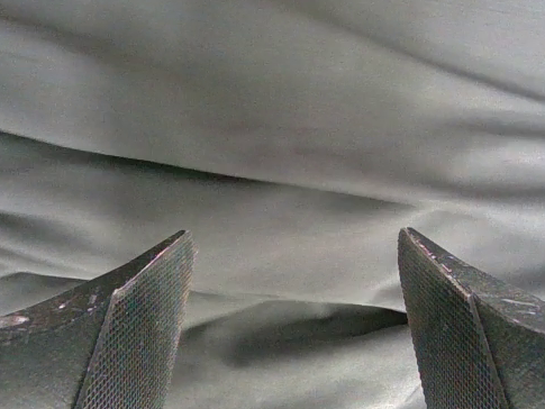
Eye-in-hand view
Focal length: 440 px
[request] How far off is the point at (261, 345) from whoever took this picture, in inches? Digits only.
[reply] 9.0
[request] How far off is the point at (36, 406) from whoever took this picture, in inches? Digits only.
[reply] 2.6
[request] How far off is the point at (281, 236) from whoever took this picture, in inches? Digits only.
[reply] 8.1
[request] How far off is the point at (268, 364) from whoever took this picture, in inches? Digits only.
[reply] 9.0
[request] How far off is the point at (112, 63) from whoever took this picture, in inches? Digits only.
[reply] 6.6
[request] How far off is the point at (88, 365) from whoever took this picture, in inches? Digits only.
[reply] 3.1
